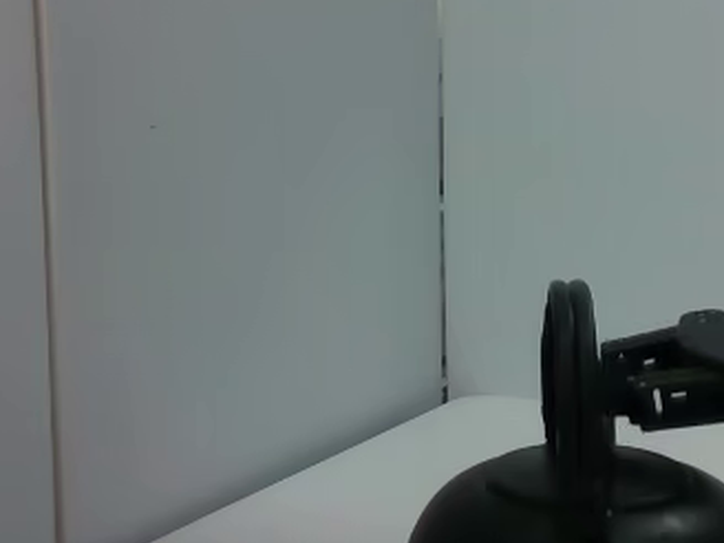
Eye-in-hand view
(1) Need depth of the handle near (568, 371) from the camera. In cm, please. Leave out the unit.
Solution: 45.2
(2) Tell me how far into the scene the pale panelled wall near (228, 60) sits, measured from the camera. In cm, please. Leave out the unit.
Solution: 72.5
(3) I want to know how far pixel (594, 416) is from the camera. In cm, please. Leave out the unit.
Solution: 45.0
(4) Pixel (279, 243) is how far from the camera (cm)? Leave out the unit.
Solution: 77.7
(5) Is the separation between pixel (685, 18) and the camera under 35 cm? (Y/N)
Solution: N.
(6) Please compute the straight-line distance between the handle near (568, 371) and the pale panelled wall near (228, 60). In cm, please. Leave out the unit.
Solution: 34.1
